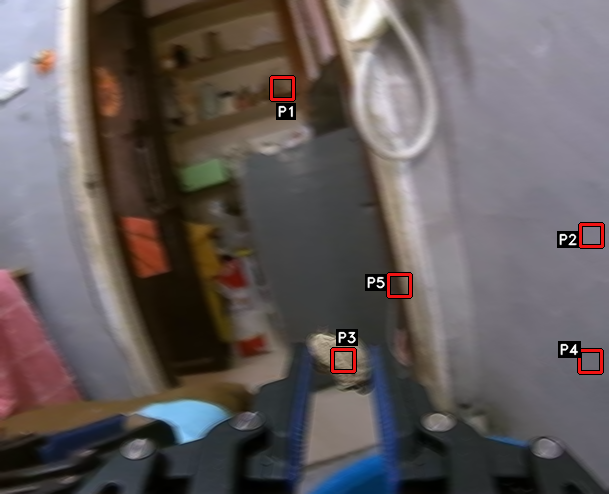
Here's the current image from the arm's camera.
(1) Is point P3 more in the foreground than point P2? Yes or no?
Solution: yes
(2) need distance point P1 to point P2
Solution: approximately 196.0 centimeters
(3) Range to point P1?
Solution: approximately 201.5 centimeters
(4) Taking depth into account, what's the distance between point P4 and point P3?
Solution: approximately 53.7 centimeters
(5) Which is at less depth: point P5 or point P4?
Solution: point P4
